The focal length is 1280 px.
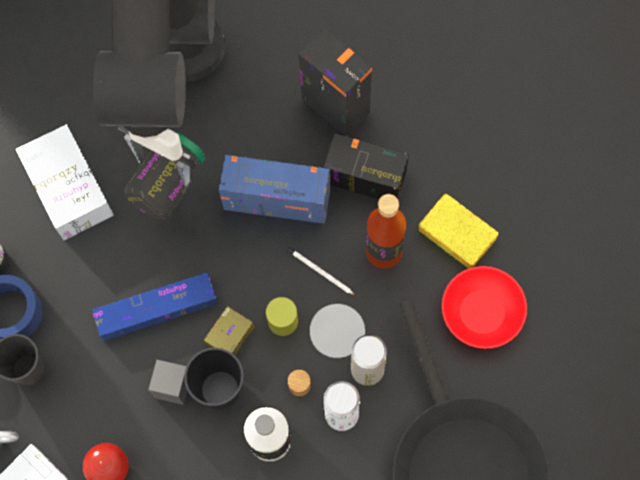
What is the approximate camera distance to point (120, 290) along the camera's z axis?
82.62 inches

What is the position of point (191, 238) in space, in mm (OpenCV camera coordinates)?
(-214, -2, 2124)

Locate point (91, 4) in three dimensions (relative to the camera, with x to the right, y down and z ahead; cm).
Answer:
(-40.5, -41.7, 226.3)

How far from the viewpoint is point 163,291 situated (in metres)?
2.06

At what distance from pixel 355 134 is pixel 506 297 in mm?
380

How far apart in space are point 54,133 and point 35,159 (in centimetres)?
5.4

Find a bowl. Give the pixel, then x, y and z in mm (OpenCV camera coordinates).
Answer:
(484, 307), at (267, 110, 2074)

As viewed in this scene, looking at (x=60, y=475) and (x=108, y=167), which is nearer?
(x=60, y=475)

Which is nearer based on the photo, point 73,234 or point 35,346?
point 35,346

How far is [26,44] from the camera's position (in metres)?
2.24

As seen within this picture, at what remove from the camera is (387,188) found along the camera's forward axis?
2077 mm

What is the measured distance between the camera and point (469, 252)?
6.798 feet

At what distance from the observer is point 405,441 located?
197.6cm

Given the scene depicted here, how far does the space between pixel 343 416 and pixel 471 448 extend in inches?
9.38

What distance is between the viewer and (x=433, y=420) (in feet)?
6.57

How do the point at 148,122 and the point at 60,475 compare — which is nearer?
the point at 148,122

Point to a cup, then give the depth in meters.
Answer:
(214, 378), 2.046 meters

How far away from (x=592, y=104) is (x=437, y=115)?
26.6 centimetres

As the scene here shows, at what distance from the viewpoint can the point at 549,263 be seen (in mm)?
2099
